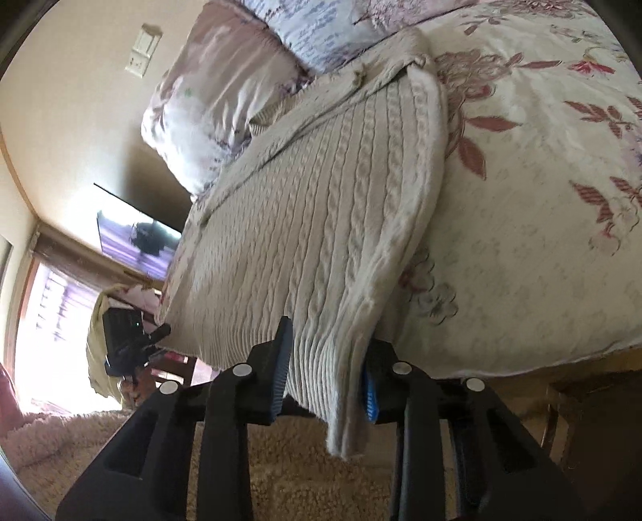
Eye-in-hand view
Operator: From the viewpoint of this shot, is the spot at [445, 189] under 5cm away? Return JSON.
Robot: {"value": false}
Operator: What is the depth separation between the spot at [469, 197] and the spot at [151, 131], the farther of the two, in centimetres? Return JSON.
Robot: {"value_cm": 39.5}
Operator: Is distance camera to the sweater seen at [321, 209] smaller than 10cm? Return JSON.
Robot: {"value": false}
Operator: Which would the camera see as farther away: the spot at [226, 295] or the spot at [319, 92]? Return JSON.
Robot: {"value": "spot at [319, 92]"}
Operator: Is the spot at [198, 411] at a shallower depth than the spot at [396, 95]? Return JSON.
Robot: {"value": true}
